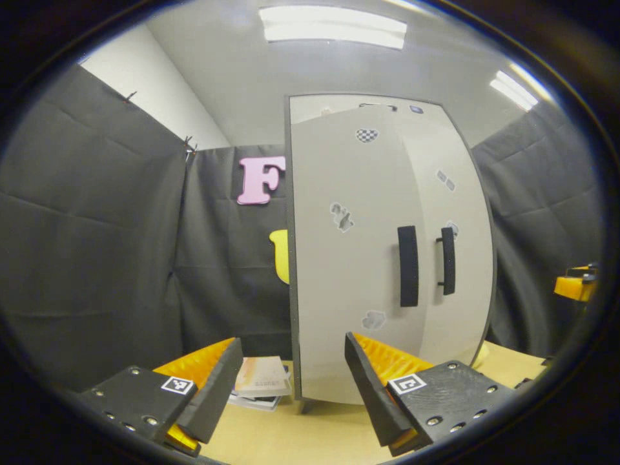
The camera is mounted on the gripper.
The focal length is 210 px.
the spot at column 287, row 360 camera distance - 102.3 cm
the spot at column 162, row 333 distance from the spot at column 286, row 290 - 76.9 cm
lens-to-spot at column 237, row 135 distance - 294.8 cm
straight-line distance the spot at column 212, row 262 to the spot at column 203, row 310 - 32.9 cm
